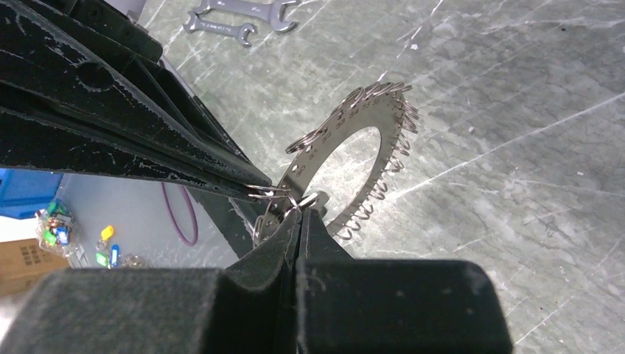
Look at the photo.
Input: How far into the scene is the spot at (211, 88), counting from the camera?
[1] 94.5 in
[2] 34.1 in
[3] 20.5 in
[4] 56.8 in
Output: 3
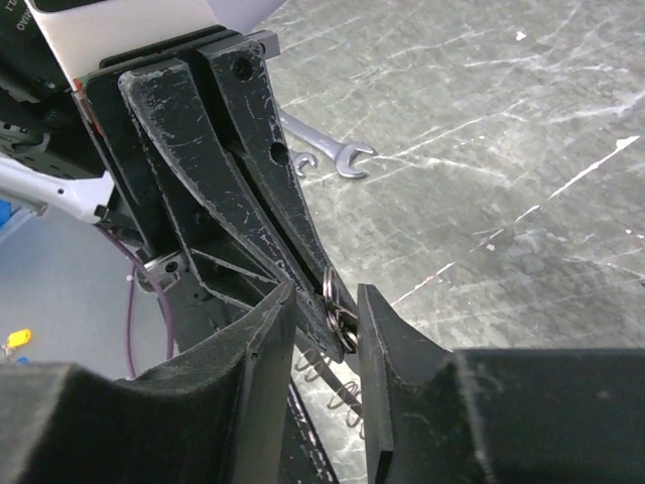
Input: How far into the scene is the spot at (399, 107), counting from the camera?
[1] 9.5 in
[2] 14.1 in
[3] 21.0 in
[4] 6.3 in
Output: 3
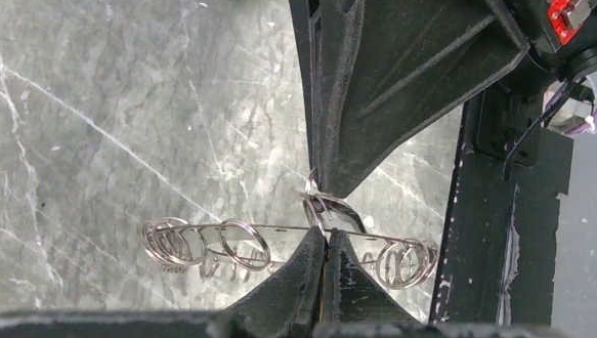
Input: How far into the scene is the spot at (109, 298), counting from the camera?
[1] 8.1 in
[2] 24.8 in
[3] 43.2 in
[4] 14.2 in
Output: 4
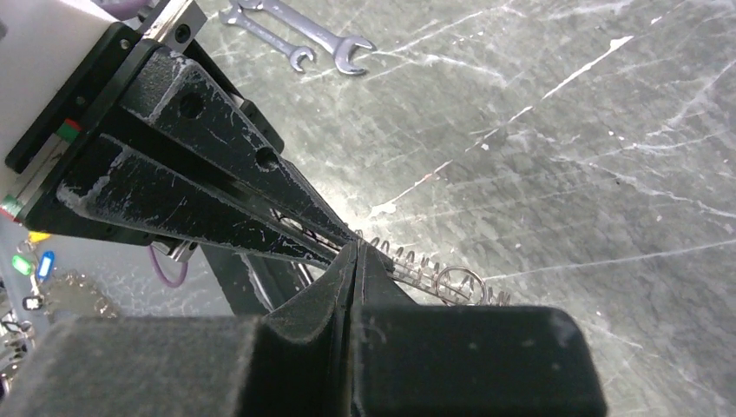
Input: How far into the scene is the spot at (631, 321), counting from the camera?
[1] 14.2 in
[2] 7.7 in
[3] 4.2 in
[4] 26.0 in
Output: 1
